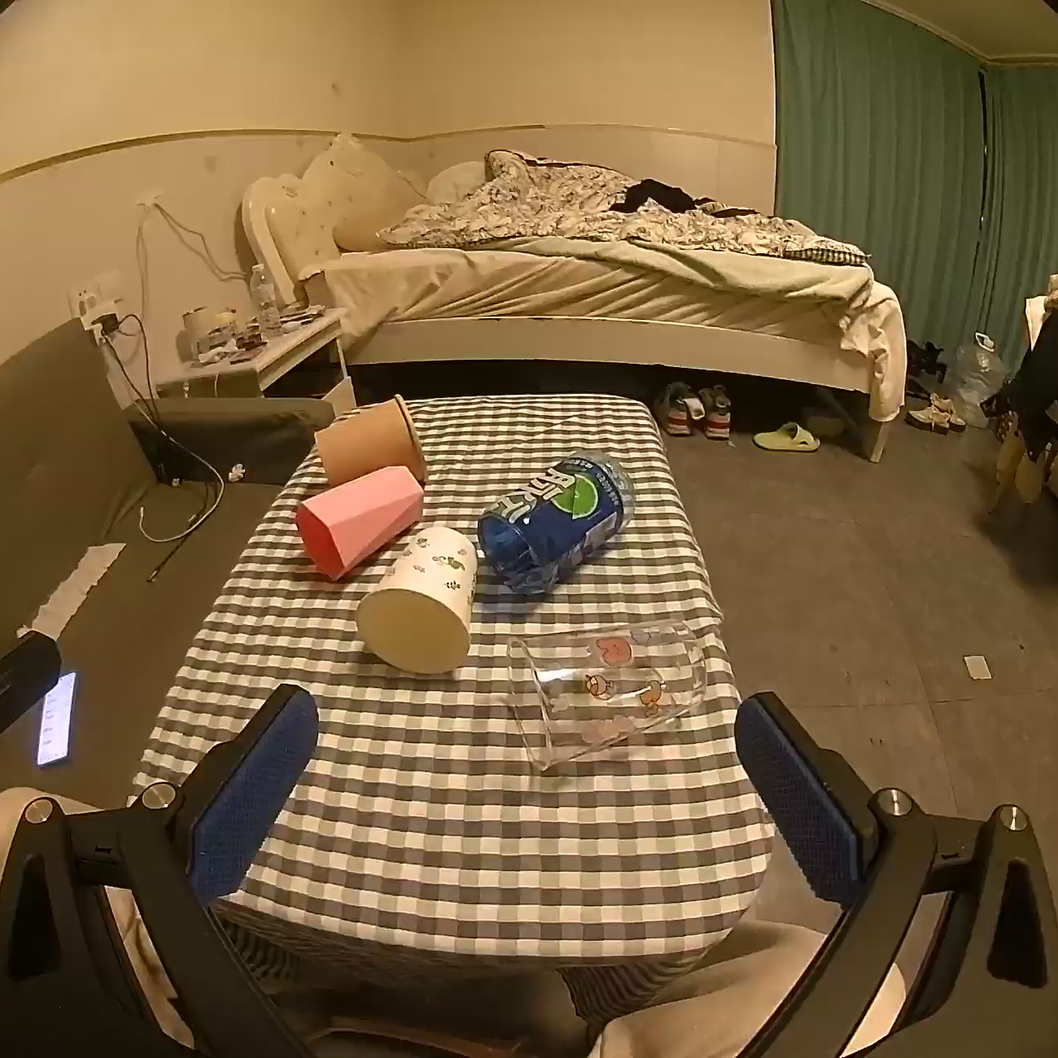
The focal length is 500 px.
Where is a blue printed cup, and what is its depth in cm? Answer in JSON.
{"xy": [558, 521], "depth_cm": 33.6}
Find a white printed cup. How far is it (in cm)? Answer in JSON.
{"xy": [420, 598], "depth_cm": 27.7}
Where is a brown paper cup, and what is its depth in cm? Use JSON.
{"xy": [367, 443], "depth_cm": 41.5}
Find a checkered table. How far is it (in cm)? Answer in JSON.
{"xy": [448, 831], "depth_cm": 23.2}
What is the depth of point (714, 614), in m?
0.340
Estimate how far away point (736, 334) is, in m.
1.279
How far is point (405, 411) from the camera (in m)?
0.421
